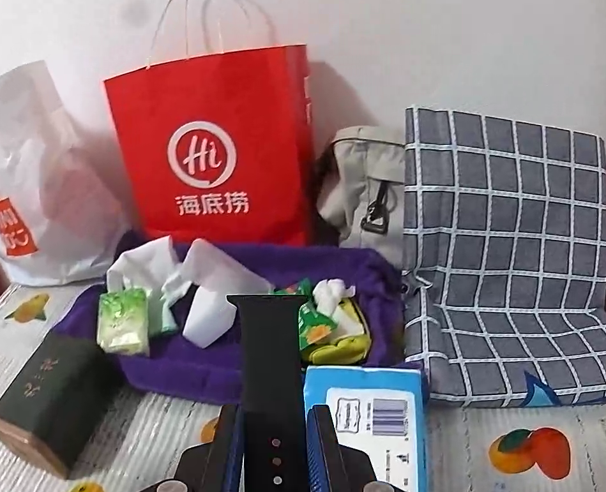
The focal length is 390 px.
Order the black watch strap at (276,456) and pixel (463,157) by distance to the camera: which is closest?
The black watch strap at (276,456).
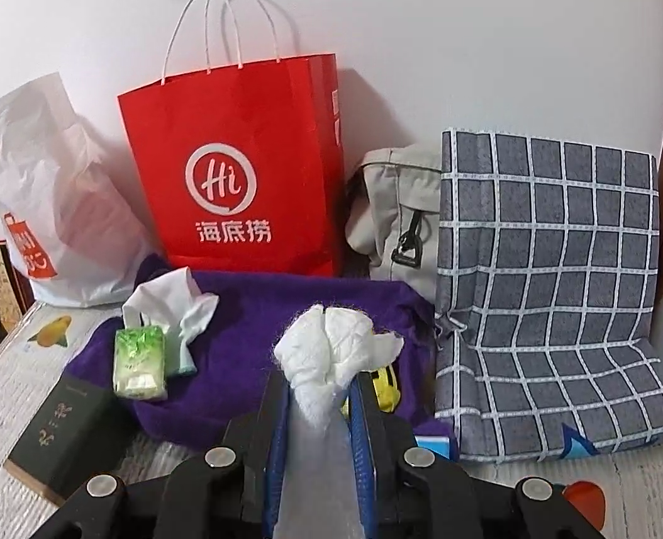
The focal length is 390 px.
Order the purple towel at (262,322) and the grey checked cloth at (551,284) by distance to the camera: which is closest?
The grey checked cloth.
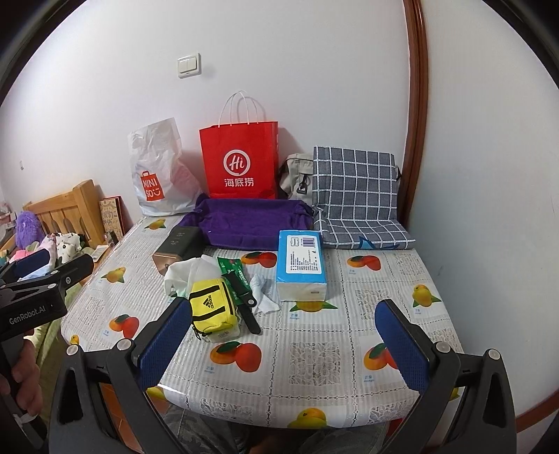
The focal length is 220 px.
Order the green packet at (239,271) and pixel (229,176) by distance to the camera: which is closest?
The green packet at (239,271).
